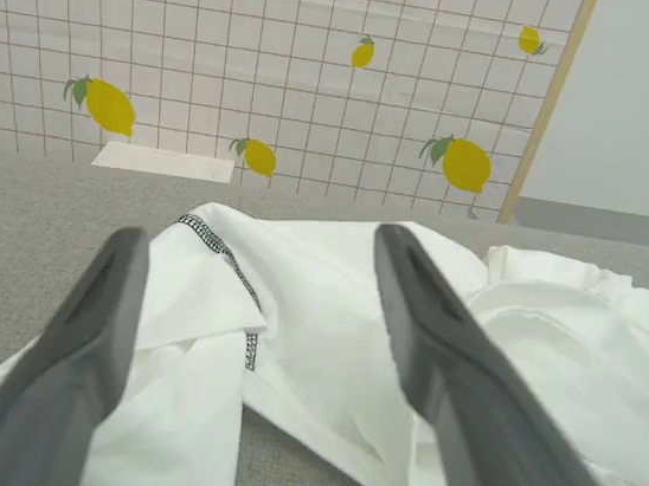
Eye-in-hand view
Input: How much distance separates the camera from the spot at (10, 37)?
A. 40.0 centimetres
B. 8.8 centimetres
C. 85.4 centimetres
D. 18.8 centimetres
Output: C
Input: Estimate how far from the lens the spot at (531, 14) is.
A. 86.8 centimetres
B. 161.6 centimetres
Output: A
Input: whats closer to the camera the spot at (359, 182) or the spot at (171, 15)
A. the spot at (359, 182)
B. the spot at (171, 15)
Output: B
